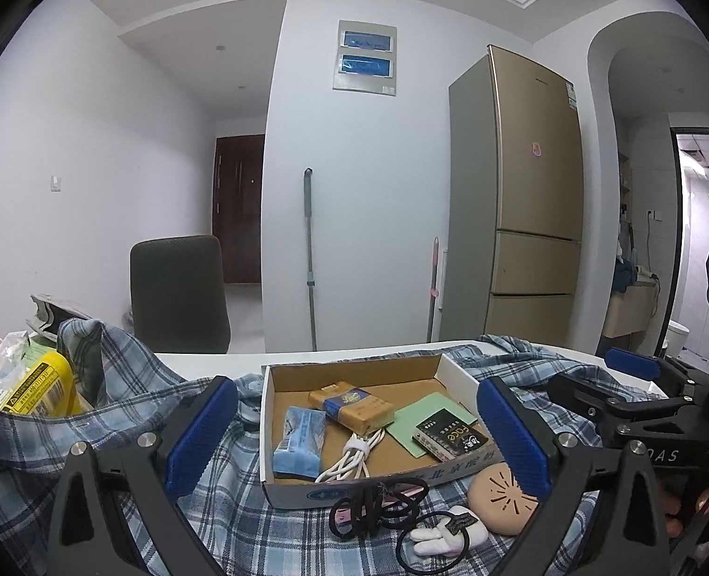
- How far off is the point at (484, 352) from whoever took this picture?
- 497 mm
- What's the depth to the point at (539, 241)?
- 995 mm
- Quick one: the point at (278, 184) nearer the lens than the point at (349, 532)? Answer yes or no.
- no
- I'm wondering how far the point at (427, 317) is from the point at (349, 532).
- 1452 mm
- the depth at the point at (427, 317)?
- 1552 mm
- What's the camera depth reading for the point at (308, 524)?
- 166 mm
